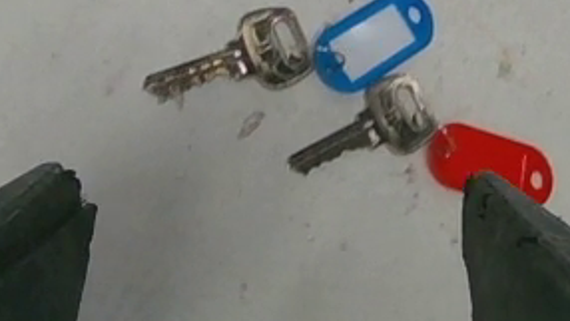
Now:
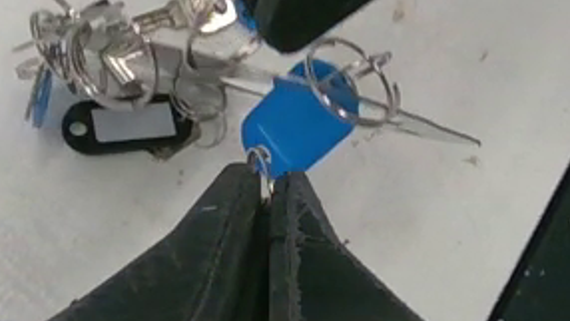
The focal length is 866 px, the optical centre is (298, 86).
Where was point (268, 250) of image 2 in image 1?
on the gripper
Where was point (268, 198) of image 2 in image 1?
on the gripper
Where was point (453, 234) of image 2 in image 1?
out of view
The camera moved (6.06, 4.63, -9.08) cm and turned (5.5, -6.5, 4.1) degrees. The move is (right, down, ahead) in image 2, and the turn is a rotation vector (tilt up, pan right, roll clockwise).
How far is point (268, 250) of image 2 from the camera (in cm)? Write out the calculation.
In image 1: it moves with the camera, so can't triangulate
Depth by eye ~ 10.5 cm
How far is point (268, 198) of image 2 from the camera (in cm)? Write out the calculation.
In image 1: it moves with the camera, so can't triangulate
Depth by eye ~ 12.6 cm
